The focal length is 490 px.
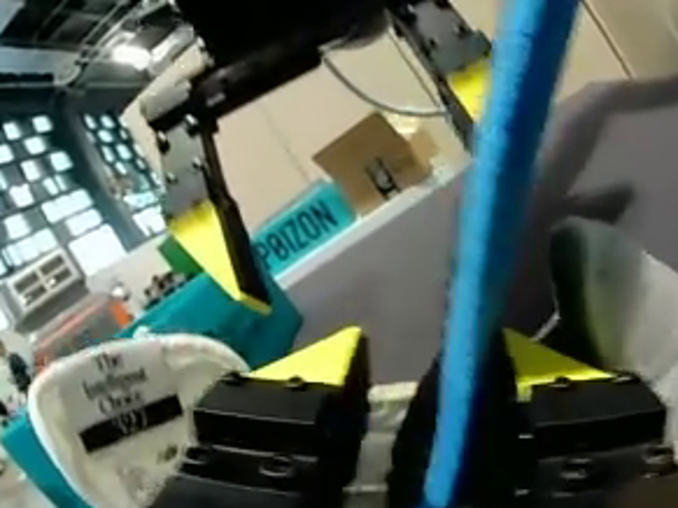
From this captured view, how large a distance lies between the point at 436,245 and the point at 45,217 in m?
9.103

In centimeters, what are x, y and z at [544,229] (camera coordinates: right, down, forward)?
(19.6, -1.9, 44.5)

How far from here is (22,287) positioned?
265.5 cm

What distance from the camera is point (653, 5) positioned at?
5.386 feet

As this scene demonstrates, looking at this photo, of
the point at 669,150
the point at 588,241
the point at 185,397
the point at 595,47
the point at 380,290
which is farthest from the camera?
the point at 595,47

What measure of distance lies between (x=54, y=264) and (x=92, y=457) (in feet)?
10.571

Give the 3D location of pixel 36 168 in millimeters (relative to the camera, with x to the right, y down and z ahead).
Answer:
(-5818, -1213, 8013)

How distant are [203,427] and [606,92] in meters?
0.823

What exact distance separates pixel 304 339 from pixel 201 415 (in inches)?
22.68

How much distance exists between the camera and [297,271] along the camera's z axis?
165.8 cm

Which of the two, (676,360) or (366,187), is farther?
(366,187)

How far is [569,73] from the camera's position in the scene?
1.892 meters

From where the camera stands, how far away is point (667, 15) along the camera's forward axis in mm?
1640

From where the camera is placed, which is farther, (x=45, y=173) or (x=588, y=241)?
(x=45, y=173)

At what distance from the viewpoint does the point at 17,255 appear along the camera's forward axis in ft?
23.767

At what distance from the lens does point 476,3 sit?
6.040ft

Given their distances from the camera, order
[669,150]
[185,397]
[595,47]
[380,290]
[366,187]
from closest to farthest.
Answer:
[185,397], [669,150], [380,290], [366,187], [595,47]

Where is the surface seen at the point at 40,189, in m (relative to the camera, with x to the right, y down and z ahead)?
(-5.613, -0.829, 7.961)

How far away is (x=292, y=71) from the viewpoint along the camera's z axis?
199 mm

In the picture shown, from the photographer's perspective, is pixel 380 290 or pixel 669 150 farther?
pixel 380 290

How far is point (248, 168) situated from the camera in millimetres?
2503

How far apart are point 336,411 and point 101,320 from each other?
3.233m

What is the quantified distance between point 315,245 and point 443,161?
20.33 inches
